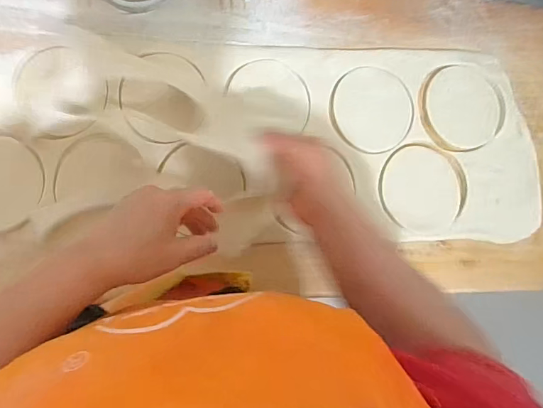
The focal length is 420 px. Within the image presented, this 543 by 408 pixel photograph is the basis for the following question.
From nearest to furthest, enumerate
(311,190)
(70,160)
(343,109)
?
(311,190), (70,160), (343,109)

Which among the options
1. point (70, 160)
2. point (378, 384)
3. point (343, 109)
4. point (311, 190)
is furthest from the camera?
point (343, 109)

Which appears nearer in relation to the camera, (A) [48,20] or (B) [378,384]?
(B) [378,384]

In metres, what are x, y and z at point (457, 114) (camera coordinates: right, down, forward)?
(0.260, -0.129, 0.631)

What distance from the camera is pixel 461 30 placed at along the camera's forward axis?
641mm

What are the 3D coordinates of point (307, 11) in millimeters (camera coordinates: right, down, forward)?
(51, -282, 608)

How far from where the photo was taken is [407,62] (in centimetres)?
62.3

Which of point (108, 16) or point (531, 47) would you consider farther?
point (531, 47)

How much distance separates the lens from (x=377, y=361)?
263 mm

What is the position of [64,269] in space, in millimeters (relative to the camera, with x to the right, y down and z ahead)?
(-166, 53, 319)

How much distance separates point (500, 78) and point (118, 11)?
0.550m

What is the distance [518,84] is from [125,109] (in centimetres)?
55.9

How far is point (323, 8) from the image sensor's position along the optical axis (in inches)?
24.14

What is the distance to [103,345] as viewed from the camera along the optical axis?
0.261m

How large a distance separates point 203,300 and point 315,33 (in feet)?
1.466

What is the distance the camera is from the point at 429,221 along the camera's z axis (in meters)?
0.616

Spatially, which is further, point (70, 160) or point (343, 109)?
point (343, 109)

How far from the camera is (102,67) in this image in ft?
1.744

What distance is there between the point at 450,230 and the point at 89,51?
0.552 meters

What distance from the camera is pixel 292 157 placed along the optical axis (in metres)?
0.457

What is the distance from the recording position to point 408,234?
2.008ft

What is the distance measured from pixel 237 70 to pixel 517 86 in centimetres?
40.3

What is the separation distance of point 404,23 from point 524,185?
28.0cm
